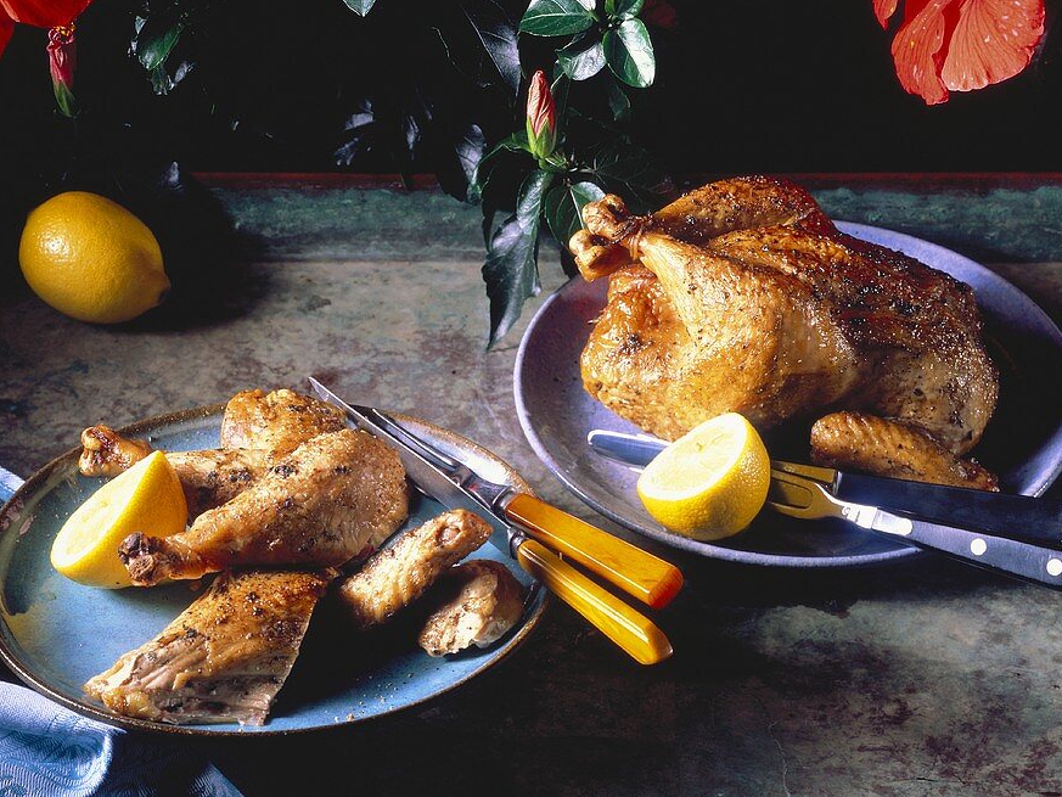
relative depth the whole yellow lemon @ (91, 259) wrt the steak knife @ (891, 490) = 17.5 cm
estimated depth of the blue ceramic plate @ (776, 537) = 93.3 cm
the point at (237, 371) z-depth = 110.6 cm
